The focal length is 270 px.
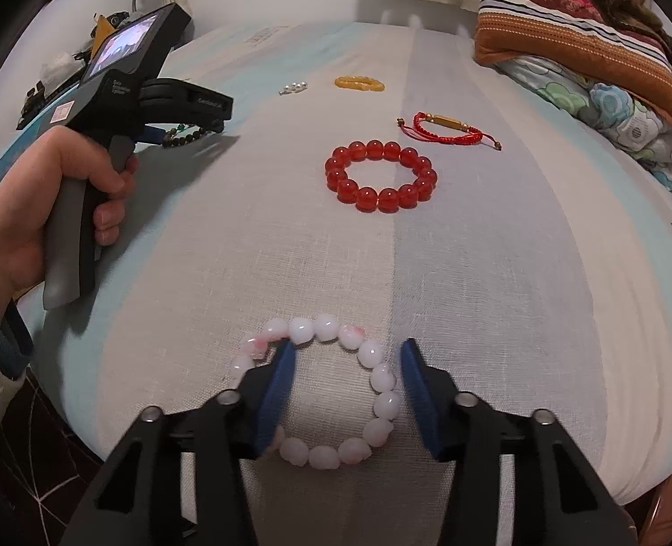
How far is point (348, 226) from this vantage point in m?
0.154

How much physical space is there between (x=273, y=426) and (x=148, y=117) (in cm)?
18.5

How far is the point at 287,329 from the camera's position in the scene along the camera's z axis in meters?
0.118

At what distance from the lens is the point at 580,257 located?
0.466 feet

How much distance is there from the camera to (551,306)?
0.123m

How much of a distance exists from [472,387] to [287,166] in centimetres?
18.1

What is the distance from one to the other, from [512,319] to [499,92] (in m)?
0.518

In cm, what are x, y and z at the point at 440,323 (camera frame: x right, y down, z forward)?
(4.9, 2.4, 12.1)

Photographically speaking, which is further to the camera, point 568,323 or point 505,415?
point 568,323

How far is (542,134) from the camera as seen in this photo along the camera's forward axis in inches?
10.44

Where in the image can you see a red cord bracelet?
[448, 128]

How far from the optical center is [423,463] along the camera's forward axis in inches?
3.42

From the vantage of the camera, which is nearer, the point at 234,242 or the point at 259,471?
the point at 259,471

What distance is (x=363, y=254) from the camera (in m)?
0.143

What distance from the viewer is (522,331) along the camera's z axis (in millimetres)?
116

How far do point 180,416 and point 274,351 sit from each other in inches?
1.82

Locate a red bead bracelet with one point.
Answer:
(382, 176)

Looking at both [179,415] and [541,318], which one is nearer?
[179,415]

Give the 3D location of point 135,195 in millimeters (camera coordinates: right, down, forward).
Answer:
(-171, -66, 180)
